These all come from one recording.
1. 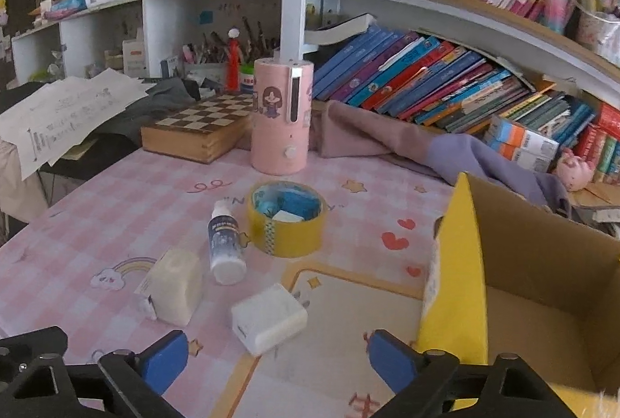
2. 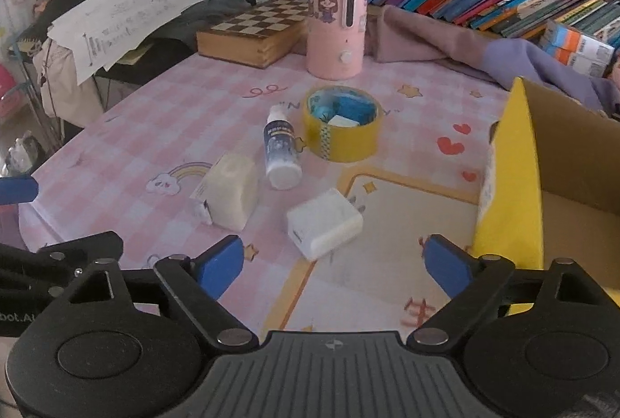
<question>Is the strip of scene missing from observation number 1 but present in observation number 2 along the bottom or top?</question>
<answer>Bottom</answer>
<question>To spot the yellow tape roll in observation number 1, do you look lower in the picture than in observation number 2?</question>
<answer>Yes</answer>
